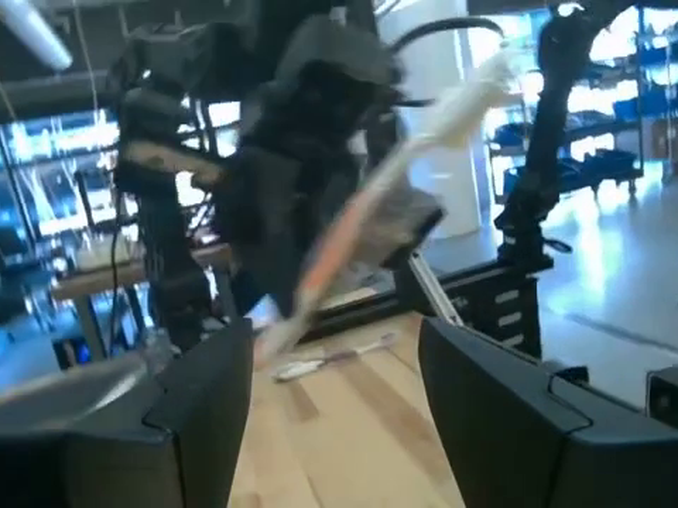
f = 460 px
- Is the surface at (x=493, y=421) farther from the camera than the surface at (x=650, y=347), or is it the other way around?
= surface at (x=650, y=347)
- Is the surface at (x=156, y=261) farther from the camera than the surface at (x=271, y=481), or is it the other way around?
= surface at (x=156, y=261)
- Is the surface at (x=33, y=95) farther from the camera than the surface at (x=438, y=424), or is it the other way around?
= surface at (x=33, y=95)
- Tell me the distance from the viewpoint to the surface at (x=38, y=120). (in centimetres) Number only.
= 383.3
- How far does the surface at (x=38, y=120) sit from the surface at (x=271, y=481)? (in centimetres) Number only.
= 451.9
- how far the surface at (x=33, y=95) from the surface at (x=493, y=421)
(in centimetres) Number only.
= 484.3
